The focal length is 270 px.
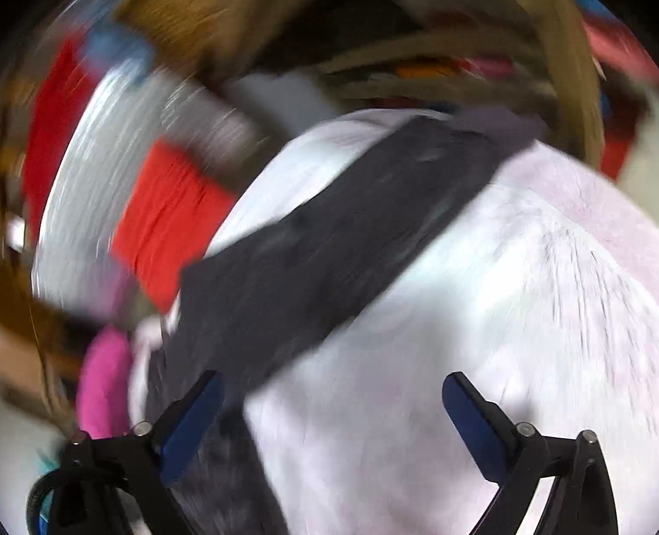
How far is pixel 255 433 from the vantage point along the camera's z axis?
0.208 m

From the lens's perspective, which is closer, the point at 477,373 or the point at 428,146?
the point at 477,373

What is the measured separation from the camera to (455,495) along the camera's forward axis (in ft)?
0.295

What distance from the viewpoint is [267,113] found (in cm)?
74.6

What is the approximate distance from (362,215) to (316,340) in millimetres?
95

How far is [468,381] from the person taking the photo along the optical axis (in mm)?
89

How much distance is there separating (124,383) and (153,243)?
395 millimetres

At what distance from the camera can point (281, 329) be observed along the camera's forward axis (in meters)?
0.178

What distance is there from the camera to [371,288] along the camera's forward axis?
165 millimetres

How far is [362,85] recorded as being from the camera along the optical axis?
0.634 meters

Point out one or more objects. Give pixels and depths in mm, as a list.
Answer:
- white cover (520, 293): 121 mm

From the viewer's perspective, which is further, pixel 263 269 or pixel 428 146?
pixel 263 269

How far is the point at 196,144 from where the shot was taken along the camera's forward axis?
67.6cm

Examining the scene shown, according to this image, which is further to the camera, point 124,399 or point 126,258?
point 126,258

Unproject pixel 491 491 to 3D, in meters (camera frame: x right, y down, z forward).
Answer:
(0.084, 0.111, 0.079)

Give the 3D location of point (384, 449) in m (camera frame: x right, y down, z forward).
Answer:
(0.034, 0.110, 0.132)

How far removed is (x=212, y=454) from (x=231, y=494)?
50 millimetres

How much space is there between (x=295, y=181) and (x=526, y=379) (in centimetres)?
34.7
